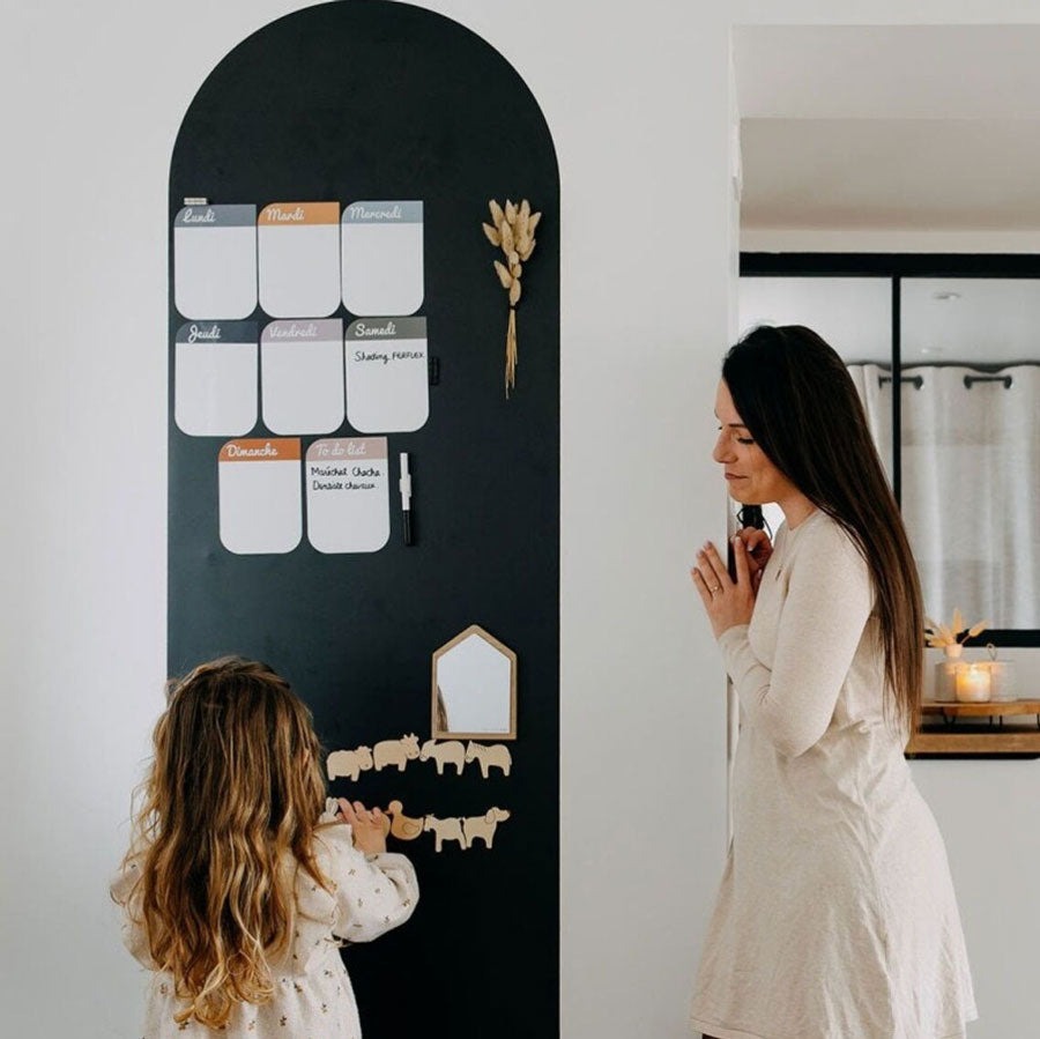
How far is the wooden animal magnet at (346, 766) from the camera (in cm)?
230.9
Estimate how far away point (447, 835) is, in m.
2.31
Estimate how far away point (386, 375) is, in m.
2.31
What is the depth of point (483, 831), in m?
2.31
